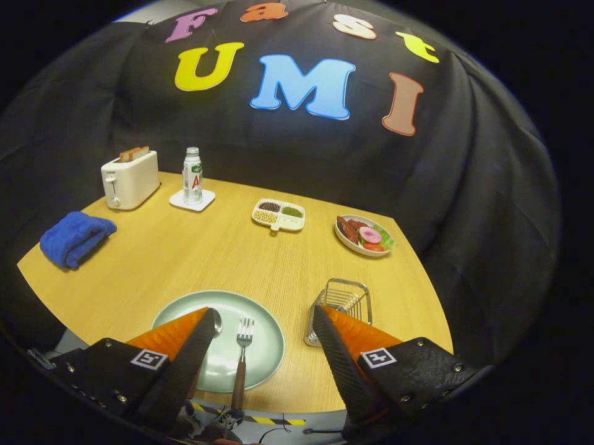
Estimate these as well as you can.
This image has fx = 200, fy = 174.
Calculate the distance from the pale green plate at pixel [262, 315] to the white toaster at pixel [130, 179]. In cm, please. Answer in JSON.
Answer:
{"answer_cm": 52.4}
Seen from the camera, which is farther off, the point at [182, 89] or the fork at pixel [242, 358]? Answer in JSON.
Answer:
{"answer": "point at [182, 89]"}
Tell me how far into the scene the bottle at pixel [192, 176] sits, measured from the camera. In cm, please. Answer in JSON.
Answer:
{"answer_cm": 51.0}
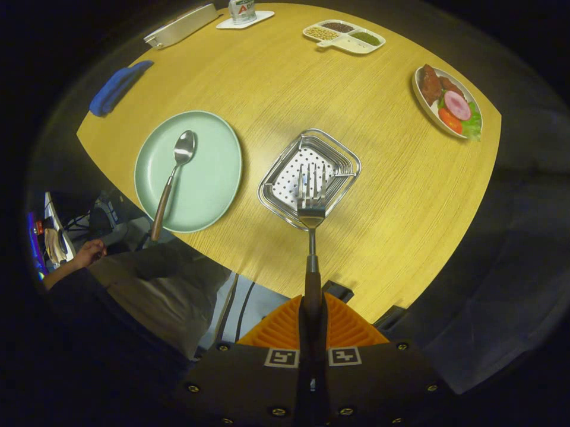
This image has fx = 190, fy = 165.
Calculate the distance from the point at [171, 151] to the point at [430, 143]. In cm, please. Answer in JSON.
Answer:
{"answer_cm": 44.7}
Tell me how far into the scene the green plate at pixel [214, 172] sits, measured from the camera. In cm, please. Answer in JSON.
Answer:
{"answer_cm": 28.4}
